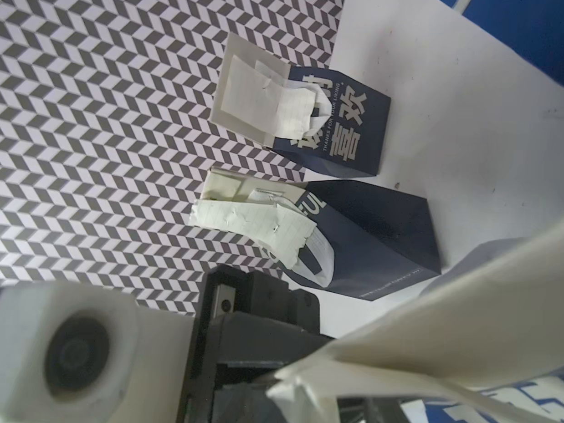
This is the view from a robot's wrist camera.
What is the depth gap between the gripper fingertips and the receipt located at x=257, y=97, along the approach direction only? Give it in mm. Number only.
366

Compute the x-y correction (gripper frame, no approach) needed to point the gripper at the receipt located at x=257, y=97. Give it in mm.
46 left and 37 up

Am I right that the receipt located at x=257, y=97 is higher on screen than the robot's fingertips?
yes

